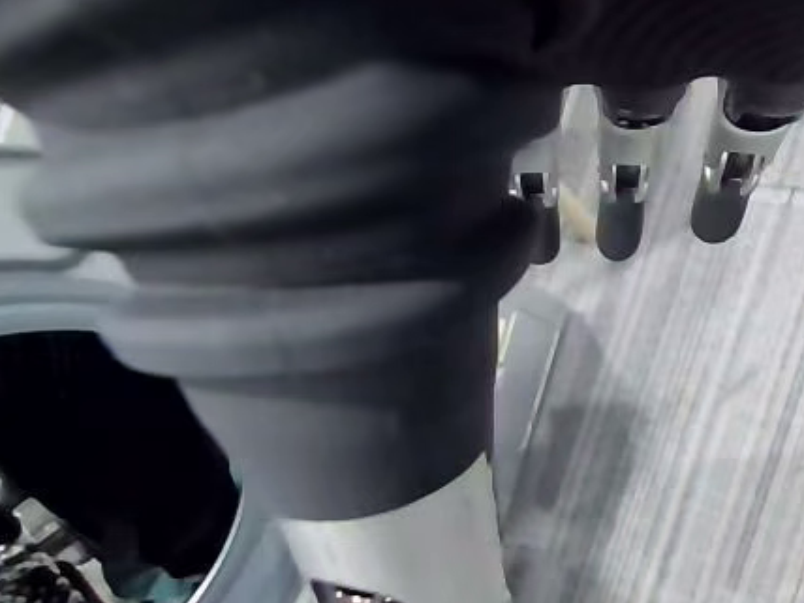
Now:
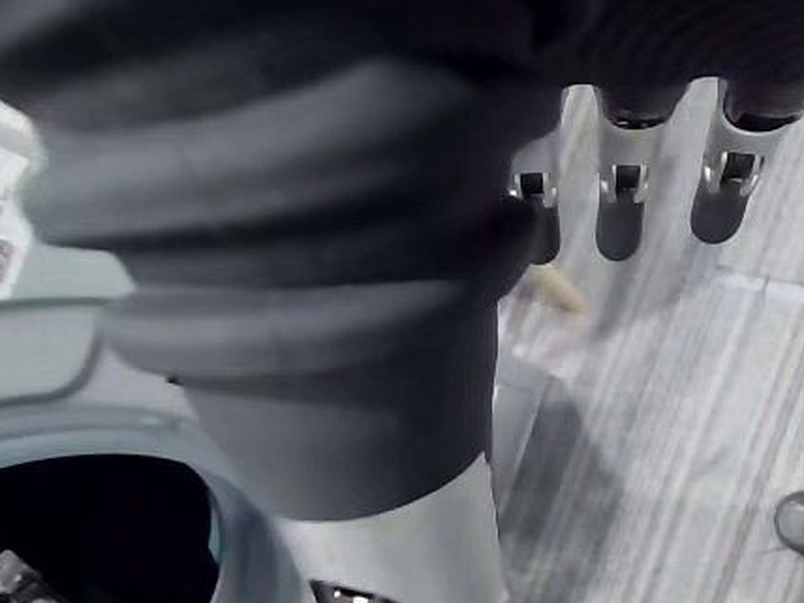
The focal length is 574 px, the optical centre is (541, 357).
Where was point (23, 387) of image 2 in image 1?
[22, 248]
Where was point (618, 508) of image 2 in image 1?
[645, 437]
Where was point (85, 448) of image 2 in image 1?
[91, 325]
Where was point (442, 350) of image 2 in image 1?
on the gripper
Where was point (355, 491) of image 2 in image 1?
on the gripper
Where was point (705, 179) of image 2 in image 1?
on the gripper
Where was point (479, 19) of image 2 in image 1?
on the gripper
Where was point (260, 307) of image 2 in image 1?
on the gripper
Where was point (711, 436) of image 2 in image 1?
[738, 356]
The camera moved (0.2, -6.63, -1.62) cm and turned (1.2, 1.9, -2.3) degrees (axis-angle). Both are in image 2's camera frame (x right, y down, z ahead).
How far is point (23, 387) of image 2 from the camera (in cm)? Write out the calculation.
In image 1: (22, 248)
Lens distortion: small
With the camera's turn undone = (22, 248) rotated by (-1.2, -1.9, 2.3) degrees = (-7, 236)
Shift in y = 236 - 387 = -151 px
Pixels from centre = 236 - 357 = -121 px
Depth = (focal length · move down - pixels from centre · move ahead) / shift = (574 · (-6.63) - (-121) · (-1.62)) / (-151) = (-3805.62 - 196.02) / (-151) = -4001.64 / (-151) = 26.5 cm
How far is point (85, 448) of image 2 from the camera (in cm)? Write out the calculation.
In image 1: (91, 325)
Lens distortion: small
With the camera's turn undone = (91, 325) rotated by (-1.2, -1.9, 2.3) degrees = (62, 317)
Shift in y = 317 - 448 = -131 px
Pixels from centre = 317 - 357 = -40 px
Depth = (focal length · move down - pixels from centre · move ahead) / shift = (574 · (-6.63) - (-40) · (-1.62)) / (-131) = (-3805.62 - 64.8) / (-131) = -3870.42 / (-131) = 29.5 cm
